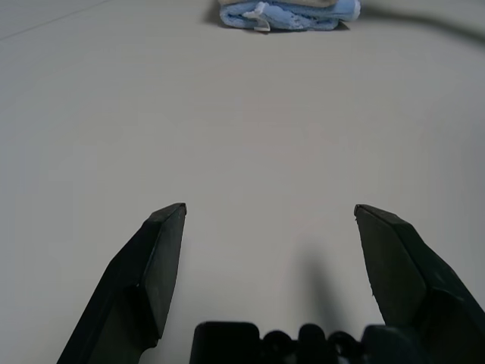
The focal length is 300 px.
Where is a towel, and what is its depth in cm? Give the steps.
Location: (261, 15)
Edge pixels: (220, 17), (359, 13)
Apparent size = √((359 − 220)² + (17 − 13)²) = 139 px
Actual size ≈ 20.1 cm
Distance = focal length × actual size / apparent size = 300 × 20.1 / 139 = 43.4 cm
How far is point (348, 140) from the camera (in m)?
0.25
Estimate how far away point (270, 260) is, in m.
0.17
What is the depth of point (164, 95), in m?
0.29
